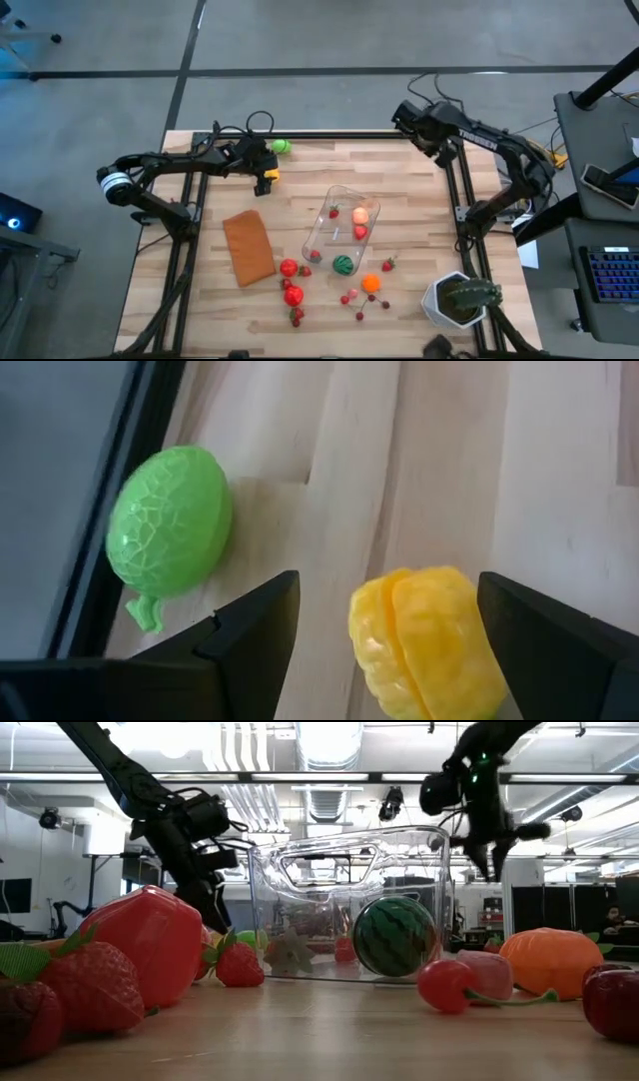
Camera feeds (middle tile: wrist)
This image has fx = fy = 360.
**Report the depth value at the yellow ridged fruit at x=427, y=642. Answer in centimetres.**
Roughly 11.0 cm from the viewpoint.

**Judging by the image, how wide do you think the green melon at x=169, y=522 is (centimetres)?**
I'd put it at 6.2 cm.

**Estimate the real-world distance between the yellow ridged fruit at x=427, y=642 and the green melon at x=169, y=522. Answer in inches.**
I get 4.3 in.

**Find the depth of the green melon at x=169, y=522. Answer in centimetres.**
Estimated at 14.3 cm.

